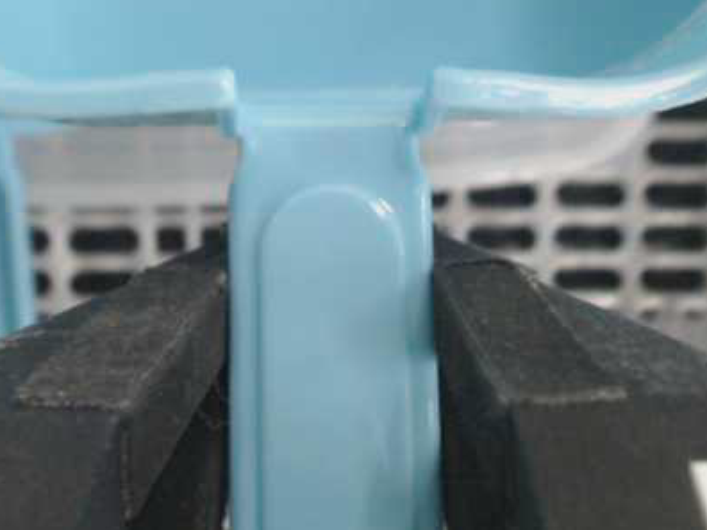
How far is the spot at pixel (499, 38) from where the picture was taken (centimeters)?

Around 17.6 centimeters

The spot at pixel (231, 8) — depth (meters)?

Around 0.175 meters

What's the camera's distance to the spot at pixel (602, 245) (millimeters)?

Around 378 millimeters

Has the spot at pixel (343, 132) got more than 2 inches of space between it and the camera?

Yes

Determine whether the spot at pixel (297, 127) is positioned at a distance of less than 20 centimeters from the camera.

Yes

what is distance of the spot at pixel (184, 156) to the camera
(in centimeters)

Around 29.4 centimeters

